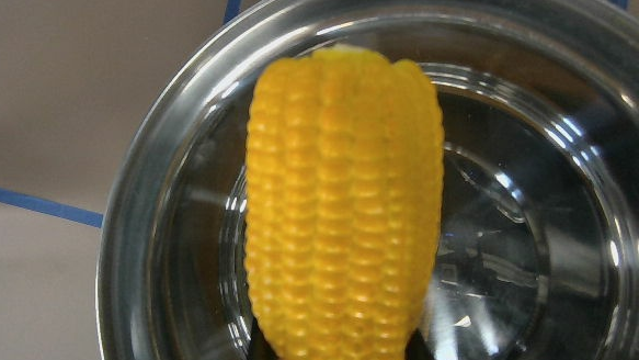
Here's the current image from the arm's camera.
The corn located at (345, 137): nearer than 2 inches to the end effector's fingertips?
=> No.
